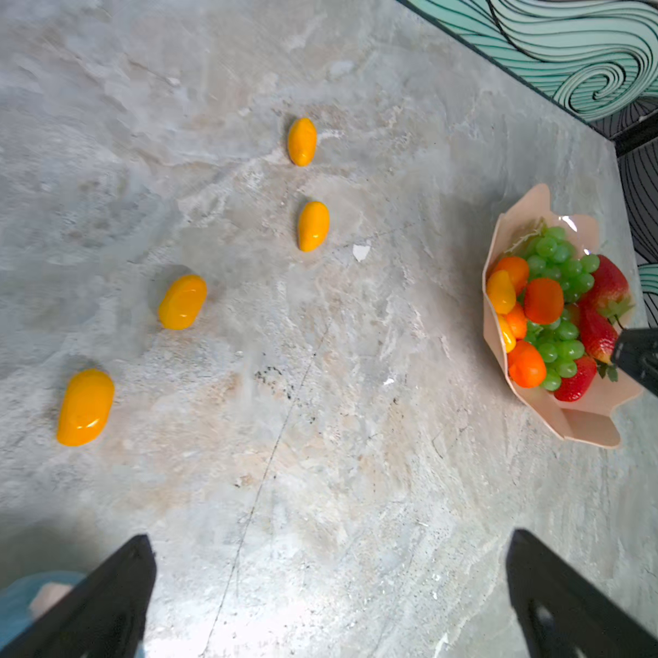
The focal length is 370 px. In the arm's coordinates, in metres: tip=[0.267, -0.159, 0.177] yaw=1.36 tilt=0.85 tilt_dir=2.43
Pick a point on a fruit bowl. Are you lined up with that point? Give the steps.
Fruit bowl: pixel (579, 421)
Going straight down, the gripper lands at: (208, 482)
Offset right in the image ≈ 0.343 m
Offset up in the image ≈ 0.038 m
Image right, in the arm's axes = (cos(yaw), sin(yaw)) = (cos(1.36), sin(1.36)) = (0.209, 0.978)
Image up, in the arm's axes = (-sin(yaw), cos(yaw)) = (-0.978, 0.209)
Move = offset right × image right + offset up × image up = 0.343 × (0.209, 0.978) + 0.038 × (-0.978, 0.209) = (0.035, 0.343) m
New position = tip + move = (0.267, -0.159) + (0.035, 0.343) = (0.302, 0.184) m
Distance to move = √(0.035² + 0.343²) = 0.345 m
Lined up (within 0.02 m)? 0.345 ≥ 0.02, so no
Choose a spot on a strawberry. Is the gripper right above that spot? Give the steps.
Strawberry: pixel (572, 389)
Going straight down, the gripper lands at: (208, 482)
Offset right in the image ≈ 0.343 m
Offset up in the image ≈ 0.067 m
Image right, in the arm's axes = (cos(yaw), sin(yaw)) = (cos(1.36), sin(1.36)) = (0.209, 0.978)
Image up, in the arm's axes = (-sin(yaw), cos(yaw)) = (-0.978, 0.209)
Move = offset right × image right + offset up × image up = 0.343 × (0.209, 0.978) + 0.067 × (-0.978, 0.209) = (0.006, 0.349) m
New position = tip + move = (0.267, -0.159) + (0.006, 0.349) = (0.273, 0.190) m
Distance to move = √(0.006² + 0.349²) = 0.349 m
Lined up (within 0.02 m)? 0.349 ≥ 0.02, so no
